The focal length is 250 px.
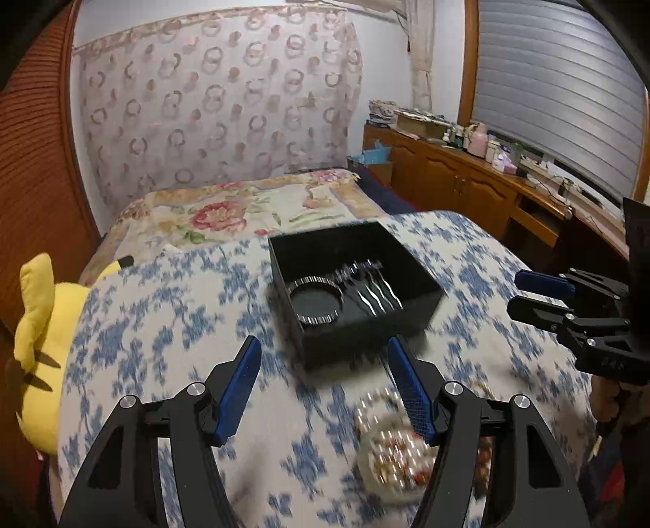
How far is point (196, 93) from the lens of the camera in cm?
128.5

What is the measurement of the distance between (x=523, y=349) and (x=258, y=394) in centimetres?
28.5

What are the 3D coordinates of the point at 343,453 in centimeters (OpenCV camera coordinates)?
(1.3, 12.8, 14.7)

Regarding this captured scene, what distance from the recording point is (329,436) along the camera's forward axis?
158 mm

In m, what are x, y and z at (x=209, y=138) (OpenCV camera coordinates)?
(-0.881, -1.053, 1.555)

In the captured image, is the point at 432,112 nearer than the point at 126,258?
No

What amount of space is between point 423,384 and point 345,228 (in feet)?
0.705

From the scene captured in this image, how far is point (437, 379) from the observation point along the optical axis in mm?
81

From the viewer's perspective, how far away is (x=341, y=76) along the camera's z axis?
1572 millimetres

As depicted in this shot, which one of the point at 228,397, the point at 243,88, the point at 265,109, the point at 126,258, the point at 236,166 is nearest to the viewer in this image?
the point at 228,397

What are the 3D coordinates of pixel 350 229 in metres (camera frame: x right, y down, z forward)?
(0.029, -0.053, 0.275)

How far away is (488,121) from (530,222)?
0.974 m

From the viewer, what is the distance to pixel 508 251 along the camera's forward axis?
1.201ft

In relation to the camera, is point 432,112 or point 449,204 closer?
point 449,204

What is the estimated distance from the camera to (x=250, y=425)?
0.160 meters

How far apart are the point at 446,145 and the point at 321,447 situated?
1.874m

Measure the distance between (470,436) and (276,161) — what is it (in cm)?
216.2

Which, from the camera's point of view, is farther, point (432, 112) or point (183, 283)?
point (432, 112)

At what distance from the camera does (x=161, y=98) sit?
46.15 inches

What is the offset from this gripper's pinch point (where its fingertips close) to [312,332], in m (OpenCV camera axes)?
(-0.008, 0.003, 0.033)

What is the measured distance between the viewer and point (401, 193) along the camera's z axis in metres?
1.810

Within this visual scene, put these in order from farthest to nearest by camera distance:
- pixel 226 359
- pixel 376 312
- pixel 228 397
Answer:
pixel 376 312, pixel 226 359, pixel 228 397

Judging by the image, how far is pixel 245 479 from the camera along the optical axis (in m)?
0.126

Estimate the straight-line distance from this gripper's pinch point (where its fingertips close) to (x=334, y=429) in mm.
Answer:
86

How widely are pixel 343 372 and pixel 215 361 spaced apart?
0.373ft

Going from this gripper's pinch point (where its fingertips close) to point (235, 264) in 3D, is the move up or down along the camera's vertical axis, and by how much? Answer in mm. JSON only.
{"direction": "up", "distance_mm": 50}

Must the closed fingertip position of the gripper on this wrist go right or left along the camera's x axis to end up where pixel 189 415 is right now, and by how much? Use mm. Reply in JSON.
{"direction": "left", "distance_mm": 41}
